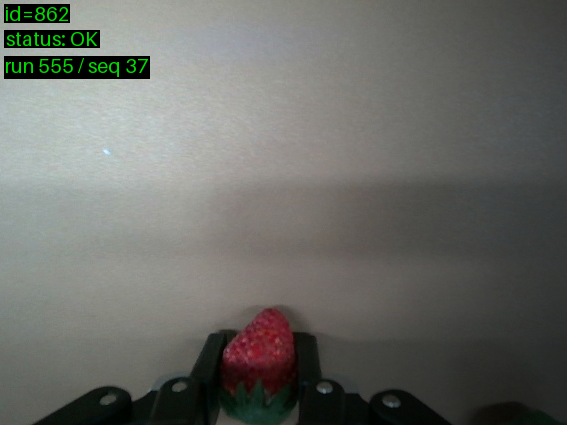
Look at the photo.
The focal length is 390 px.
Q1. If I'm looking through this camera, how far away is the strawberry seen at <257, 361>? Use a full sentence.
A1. In this image, the depth of the strawberry seen at <257, 361> is roughly 13.3cm.

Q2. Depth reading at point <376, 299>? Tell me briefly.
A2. Looking through the camera, point <376, 299> is about 15.5cm away.

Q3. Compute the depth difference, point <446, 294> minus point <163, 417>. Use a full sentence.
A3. Subtracting the depth of point <163, 417> from that of point <446, 294> gives 5.0cm.

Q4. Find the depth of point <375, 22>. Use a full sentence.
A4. Seen from the camera, point <375, 22> lies at a depth of 14.3cm.

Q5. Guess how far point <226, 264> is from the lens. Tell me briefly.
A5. The photo places point <226, 264> at a depth of 15.7cm.

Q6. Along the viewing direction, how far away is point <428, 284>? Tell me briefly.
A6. The estimated depth of point <428, 284> from the camera is 15.3cm.

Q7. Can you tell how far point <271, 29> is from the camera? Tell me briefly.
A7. The distance from the camera to point <271, 29> is 14.6cm.

